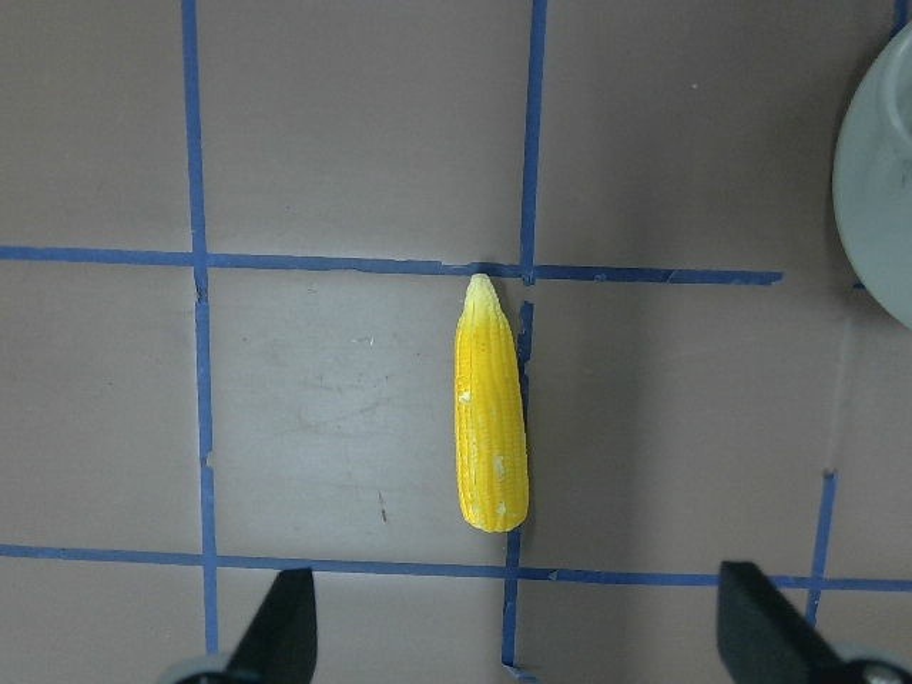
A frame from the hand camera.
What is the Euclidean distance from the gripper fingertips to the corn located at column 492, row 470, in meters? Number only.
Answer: 0.295
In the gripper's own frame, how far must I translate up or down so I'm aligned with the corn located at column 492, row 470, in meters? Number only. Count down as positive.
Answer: 0.061
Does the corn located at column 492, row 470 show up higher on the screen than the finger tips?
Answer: yes
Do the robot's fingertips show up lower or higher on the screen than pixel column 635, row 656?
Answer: higher
